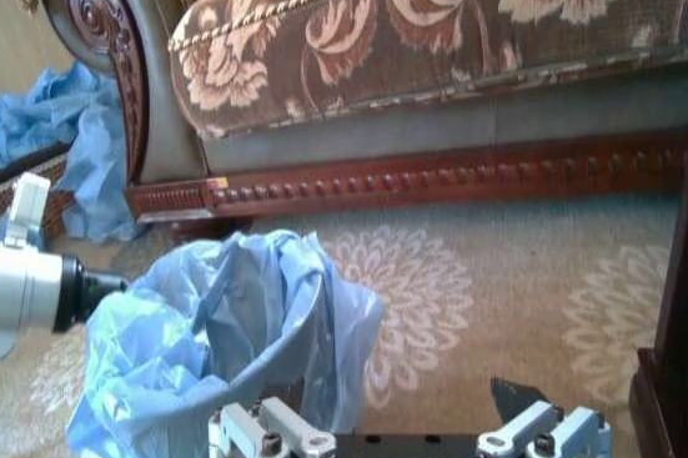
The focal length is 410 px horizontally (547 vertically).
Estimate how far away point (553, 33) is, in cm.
61.7
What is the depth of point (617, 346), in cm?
62.7
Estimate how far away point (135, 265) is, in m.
1.129
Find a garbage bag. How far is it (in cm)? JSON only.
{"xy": [236, 316], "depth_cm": 44.7}
